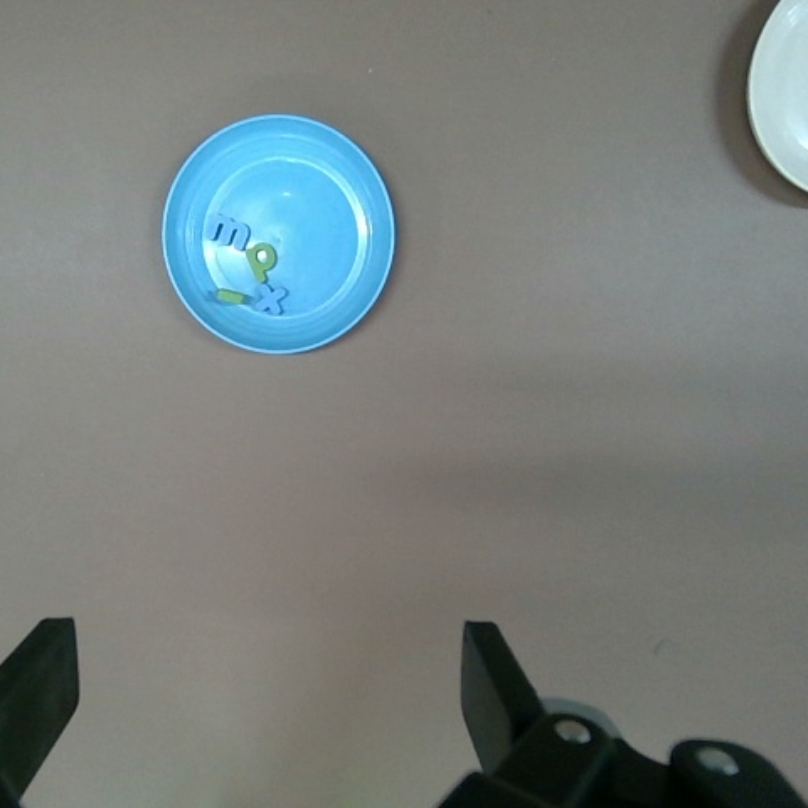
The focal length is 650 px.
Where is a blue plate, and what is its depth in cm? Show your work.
Location: (339, 184)
Opposite edges: (279, 115), (279, 354)
Apparent size = 354 - 115 = 239 px
True size ≈ 20.0 cm
Distance = focal length · true size / apparent size = 650 · 20.0 / 239 = 54.4 cm
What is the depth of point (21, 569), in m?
0.64
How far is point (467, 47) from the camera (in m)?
0.55
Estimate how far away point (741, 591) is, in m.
0.62
